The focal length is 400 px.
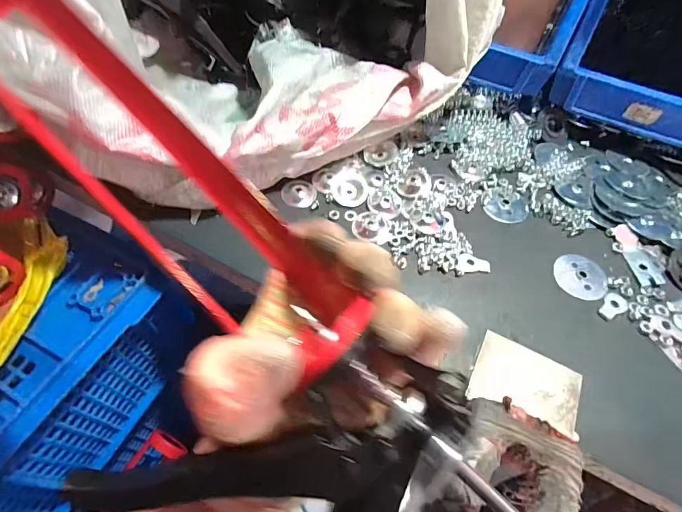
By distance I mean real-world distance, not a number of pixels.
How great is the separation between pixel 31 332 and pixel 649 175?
2.154ft

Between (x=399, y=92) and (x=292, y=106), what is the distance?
11.1 cm

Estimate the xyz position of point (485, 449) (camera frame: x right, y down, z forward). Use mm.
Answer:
(87, 116, 242)

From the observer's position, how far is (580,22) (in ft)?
1.302

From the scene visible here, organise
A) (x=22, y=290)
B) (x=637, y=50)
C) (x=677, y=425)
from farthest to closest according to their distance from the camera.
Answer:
1. (x=637, y=50)
2. (x=22, y=290)
3. (x=677, y=425)

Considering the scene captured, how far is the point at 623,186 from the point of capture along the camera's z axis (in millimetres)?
415

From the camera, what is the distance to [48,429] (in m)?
0.366

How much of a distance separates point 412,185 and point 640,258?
219 millimetres

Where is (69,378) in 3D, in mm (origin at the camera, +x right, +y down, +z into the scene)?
(-245, 110, 362)

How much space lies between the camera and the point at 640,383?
0.310 metres

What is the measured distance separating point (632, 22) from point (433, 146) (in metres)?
0.341

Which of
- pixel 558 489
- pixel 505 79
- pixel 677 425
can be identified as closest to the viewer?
pixel 558 489

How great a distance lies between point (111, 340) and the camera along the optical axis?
38.0 cm

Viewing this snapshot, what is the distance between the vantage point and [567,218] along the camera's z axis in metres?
0.388

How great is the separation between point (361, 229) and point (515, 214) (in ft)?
0.510

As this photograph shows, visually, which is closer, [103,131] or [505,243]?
[103,131]

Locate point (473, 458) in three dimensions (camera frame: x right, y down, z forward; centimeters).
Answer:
(7.9, 12.0, 23.8)

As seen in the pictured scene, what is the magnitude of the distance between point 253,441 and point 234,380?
0.041m

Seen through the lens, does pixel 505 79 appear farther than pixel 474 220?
Yes

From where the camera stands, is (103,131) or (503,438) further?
(103,131)

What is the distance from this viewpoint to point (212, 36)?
439 millimetres

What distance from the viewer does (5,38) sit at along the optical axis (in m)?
0.281

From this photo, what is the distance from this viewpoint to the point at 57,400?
13.92 inches
